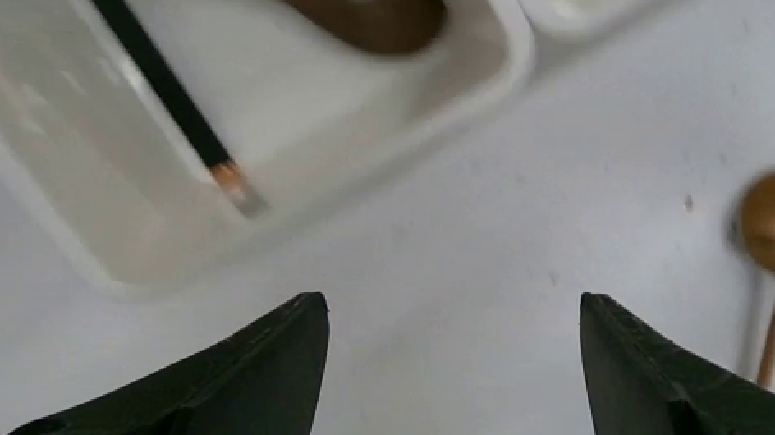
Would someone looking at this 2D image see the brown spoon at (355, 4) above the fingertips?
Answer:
Yes.
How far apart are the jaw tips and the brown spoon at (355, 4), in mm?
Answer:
I estimate 133 millimeters.
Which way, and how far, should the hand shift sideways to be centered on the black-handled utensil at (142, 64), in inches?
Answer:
It's 4.7 inches left.
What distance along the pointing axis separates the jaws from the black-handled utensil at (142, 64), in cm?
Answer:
That'd be 12.1 centimeters.
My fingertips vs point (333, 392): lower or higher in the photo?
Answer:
The fingertips are higher in the photo.
